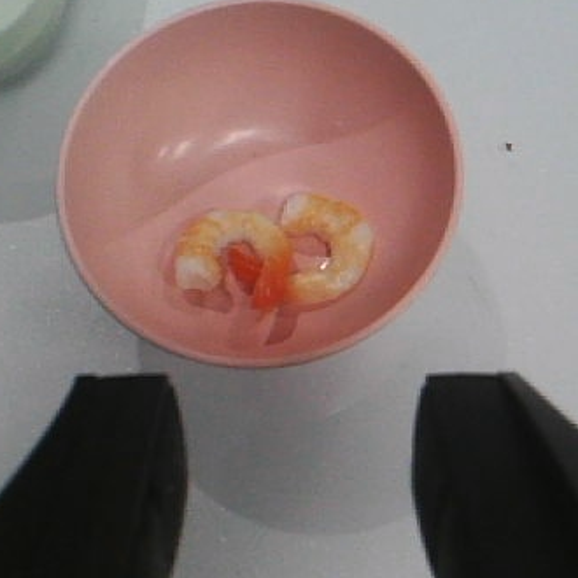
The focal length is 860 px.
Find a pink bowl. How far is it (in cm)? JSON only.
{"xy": [246, 104], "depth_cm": 33.8}
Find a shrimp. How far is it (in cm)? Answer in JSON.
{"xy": [309, 214], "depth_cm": 32.7}
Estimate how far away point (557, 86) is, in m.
0.362
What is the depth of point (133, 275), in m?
0.305
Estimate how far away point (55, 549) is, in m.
0.077
